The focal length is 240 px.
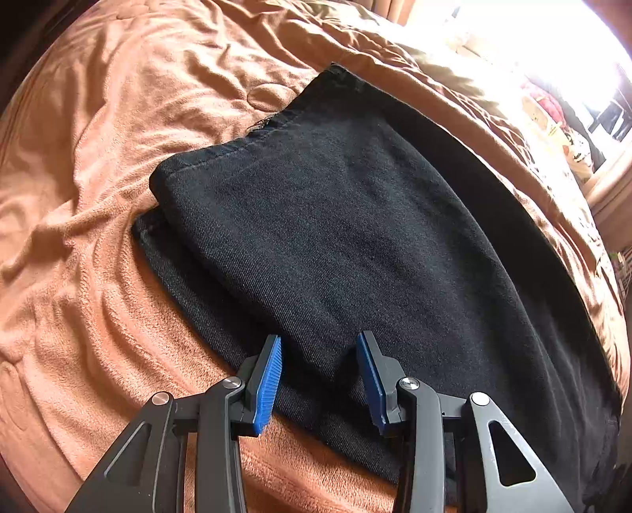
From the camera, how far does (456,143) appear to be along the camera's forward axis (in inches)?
7.12

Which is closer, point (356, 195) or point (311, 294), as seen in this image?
point (311, 294)

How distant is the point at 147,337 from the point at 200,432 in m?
0.071

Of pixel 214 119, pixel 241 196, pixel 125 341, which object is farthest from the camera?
pixel 214 119

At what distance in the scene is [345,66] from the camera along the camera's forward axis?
0.814 feet

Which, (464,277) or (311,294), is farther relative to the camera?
(464,277)

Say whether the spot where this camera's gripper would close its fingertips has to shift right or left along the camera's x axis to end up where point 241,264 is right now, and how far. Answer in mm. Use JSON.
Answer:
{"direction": "left", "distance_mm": 38}

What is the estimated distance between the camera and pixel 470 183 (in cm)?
18.2

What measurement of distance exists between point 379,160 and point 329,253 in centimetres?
9.7

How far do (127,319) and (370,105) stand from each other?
0.264 meters

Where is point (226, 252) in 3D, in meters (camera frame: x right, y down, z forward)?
(-0.047, -0.011, 0.118)

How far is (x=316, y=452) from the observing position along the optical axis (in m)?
0.095

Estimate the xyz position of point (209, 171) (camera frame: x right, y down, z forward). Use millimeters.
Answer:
(-71, -68, 139)

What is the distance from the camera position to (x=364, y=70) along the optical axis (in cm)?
24.7

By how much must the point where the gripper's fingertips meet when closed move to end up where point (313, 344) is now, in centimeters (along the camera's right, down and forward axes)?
(-0.2, -0.1, -1.9)

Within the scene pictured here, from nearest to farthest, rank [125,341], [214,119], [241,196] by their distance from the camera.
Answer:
[125,341] < [241,196] < [214,119]

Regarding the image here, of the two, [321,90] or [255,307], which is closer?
[255,307]

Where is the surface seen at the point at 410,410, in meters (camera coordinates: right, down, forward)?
(0.030, 0.044, 0.065)

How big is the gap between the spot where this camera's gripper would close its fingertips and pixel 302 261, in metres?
0.042

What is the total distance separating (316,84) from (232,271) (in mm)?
208

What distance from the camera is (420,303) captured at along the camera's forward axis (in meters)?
0.134

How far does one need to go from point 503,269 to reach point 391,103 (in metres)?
0.189

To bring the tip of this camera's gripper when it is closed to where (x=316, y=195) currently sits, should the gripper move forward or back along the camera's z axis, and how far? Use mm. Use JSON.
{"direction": "forward", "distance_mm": 22}

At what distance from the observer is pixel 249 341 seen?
11.1 cm

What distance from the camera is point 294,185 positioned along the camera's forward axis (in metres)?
0.152

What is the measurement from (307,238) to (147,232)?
0.324ft

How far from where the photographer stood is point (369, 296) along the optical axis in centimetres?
13.0
